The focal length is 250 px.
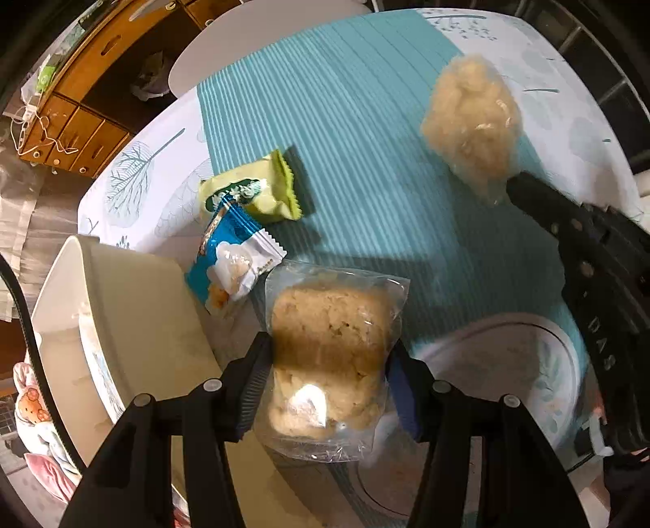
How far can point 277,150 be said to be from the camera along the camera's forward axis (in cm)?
13.8

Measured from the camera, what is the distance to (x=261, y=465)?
0.440 feet

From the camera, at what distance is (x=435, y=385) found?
0.240ft

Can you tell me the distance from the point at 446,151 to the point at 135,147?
0.273 metres

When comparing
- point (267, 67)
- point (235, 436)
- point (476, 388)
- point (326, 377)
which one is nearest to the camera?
point (235, 436)

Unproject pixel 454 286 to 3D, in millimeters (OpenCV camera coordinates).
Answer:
(77, 6, 133)

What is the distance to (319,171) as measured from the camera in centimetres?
14.6

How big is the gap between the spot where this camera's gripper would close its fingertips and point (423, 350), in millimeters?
61

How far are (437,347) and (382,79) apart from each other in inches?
7.35

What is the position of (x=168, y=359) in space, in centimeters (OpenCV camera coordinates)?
(-8.3, 4.5, 11.0)

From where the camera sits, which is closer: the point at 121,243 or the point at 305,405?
the point at 305,405

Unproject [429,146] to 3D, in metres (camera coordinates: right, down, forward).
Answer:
(0.067, -0.082, 0.134)

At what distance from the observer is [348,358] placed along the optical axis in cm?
9.8

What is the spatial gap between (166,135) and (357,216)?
0.189 meters

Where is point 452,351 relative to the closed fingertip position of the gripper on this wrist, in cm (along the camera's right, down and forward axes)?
(7.8, 1.2, 0.3)

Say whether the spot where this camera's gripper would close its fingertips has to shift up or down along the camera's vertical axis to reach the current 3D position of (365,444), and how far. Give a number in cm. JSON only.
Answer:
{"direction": "down", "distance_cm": 5.0}

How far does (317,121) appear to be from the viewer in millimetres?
145

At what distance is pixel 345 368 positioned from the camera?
0.098m

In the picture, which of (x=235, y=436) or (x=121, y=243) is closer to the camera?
(x=235, y=436)

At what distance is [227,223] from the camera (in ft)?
0.408

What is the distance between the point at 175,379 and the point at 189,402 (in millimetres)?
61

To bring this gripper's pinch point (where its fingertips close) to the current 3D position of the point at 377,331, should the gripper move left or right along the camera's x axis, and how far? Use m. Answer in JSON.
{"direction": "right", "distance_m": 0.022}

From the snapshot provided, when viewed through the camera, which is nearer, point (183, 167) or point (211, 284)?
point (211, 284)

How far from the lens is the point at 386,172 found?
139mm

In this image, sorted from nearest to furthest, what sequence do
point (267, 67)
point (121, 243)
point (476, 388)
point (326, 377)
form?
point (326, 377)
point (476, 388)
point (267, 67)
point (121, 243)

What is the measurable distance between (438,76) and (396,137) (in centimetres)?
7.6
